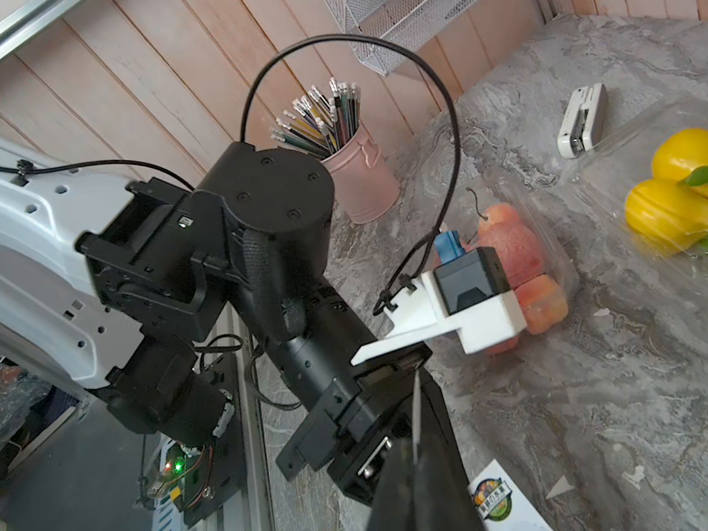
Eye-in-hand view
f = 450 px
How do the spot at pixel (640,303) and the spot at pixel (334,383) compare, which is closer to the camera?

the spot at pixel (334,383)

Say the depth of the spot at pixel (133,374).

19.2 inches

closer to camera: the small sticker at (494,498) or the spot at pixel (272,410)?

the small sticker at (494,498)

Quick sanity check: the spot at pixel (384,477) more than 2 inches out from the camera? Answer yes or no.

yes

